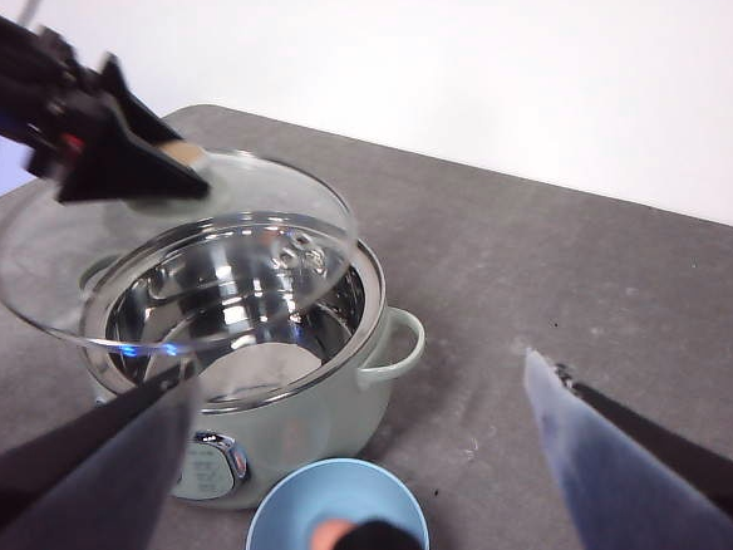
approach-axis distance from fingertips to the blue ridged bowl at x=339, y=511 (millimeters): 214
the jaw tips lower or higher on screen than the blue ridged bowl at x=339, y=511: higher
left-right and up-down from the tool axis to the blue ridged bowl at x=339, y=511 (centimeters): 2 to the left, 25 down
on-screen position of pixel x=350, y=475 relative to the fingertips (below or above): below
